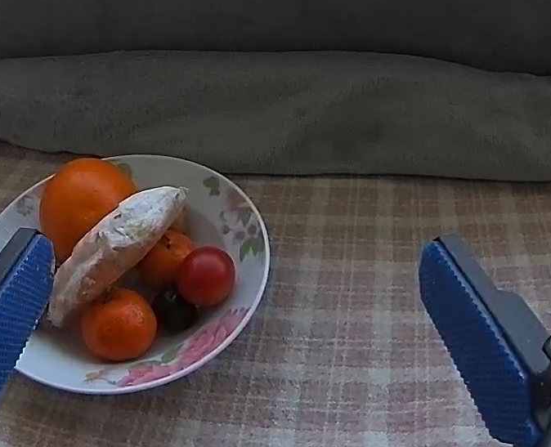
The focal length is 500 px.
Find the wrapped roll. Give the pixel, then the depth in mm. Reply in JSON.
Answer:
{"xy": [120, 248], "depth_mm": 248}

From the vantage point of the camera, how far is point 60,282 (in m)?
0.255

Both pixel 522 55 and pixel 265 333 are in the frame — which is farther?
pixel 522 55

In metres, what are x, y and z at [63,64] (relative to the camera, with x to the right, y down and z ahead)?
(-0.172, -0.124, 0.367)

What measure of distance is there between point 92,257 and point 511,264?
10.21 inches

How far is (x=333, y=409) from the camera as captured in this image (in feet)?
0.839

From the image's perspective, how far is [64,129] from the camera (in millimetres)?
371

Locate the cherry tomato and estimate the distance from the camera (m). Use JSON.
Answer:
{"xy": [206, 276], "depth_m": 0.266}

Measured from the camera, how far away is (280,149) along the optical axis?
36.9 cm

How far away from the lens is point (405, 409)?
25.3 centimetres

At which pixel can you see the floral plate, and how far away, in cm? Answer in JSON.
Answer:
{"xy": [223, 334], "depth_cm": 25.4}

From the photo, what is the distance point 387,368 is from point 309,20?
245mm

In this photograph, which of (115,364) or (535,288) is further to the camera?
(535,288)

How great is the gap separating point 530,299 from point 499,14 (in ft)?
0.671

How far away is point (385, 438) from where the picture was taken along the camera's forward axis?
240 millimetres

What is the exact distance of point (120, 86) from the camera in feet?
1.186

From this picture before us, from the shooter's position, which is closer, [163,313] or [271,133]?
[163,313]

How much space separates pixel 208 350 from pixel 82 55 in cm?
26.6

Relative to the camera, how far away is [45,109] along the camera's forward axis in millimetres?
362

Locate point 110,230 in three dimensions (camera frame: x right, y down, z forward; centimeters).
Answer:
(-8.4, 0.5, 25.2)
